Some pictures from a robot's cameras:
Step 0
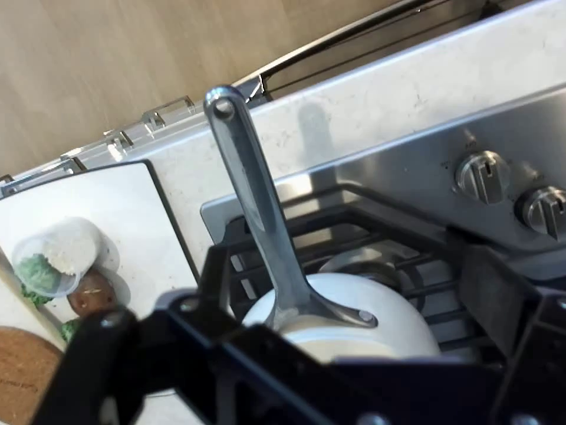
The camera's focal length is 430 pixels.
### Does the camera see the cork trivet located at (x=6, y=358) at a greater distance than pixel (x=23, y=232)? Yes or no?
Yes.

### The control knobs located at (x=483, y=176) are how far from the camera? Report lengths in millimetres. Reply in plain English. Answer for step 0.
The control knobs located at (x=483, y=176) have a depth from the camera of 390 mm.

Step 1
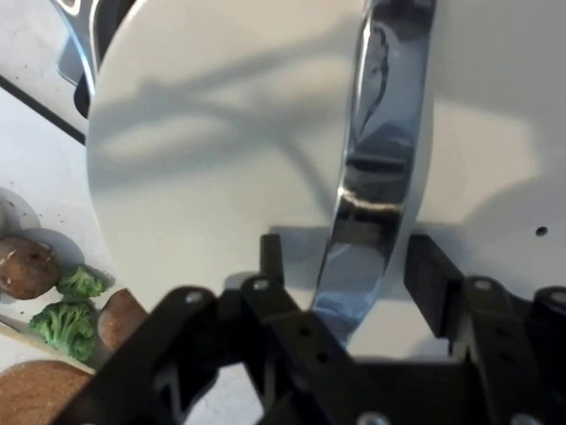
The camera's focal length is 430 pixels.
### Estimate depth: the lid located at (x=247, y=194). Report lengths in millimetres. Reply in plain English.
The distance from the camera to the lid located at (x=247, y=194) is 154 mm.

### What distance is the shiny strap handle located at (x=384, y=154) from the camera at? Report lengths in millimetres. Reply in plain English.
The distance between the lens and the shiny strap handle located at (x=384, y=154) is 128 mm.

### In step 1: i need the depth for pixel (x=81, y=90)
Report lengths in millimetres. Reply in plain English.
Pixel (x=81, y=90) has a depth from the camera of 258 mm.

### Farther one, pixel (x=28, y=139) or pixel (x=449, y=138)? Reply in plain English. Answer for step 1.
For pixel (x=28, y=139) versus pixel (x=449, y=138), the deeper object is pixel (x=28, y=139).

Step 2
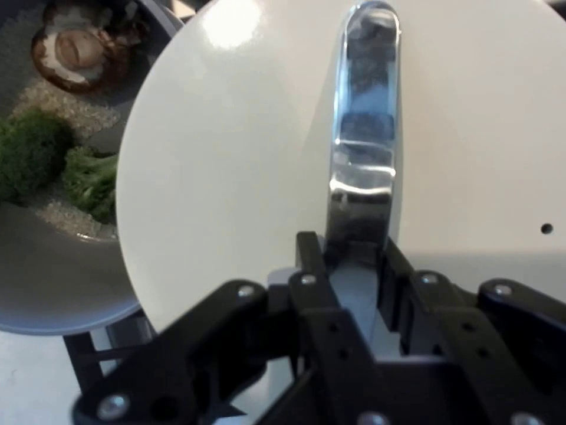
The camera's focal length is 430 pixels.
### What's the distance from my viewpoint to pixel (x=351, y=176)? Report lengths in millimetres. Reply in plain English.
From the viewpoint of this photo, pixel (x=351, y=176) is 155 mm away.

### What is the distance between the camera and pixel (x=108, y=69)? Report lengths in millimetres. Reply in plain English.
As far as I can tell, pixel (x=108, y=69) is 272 mm from the camera.

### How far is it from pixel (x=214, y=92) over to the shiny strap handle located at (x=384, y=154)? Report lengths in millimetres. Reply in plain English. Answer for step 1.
Measured point to point, pixel (x=214, y=92) and the shiny strap handle located at (x=384, y=154) are 57 mm apart.

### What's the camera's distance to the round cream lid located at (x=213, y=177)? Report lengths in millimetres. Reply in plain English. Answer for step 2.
The camera sees the round cream lid located at (x=213, y=177) at a depth of 182 mm.

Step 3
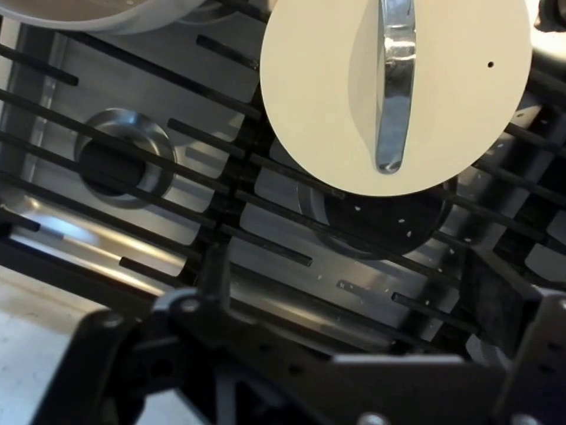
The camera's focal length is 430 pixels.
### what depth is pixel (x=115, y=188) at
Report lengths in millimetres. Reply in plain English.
Pixel (x=115, y=188) sits 406 mm from the camera.

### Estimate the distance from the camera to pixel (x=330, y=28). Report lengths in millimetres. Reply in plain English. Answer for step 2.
From the lens, pixel (x=330, y=28) is about 168 mm away.

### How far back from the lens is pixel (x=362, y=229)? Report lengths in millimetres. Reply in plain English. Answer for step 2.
Seen from the camera, pixel (x=362, y=229) lies at a depth of 156 mm.

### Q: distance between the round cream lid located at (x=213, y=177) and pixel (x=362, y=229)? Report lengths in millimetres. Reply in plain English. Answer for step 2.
From the round cream lid located at (x=213, y=177) to pixel (x=362, y=229) it is 67 mm.

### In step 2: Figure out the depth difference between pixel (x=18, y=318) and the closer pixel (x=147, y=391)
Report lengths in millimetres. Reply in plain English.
Depth-wise, pixel (x=18, y=318) exceeds pixel (x=147, y=391) by 158 mm.

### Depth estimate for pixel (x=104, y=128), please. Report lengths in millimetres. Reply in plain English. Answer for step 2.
Looking through the camera, pixel (x=104, y=128) is about 307 mm away.

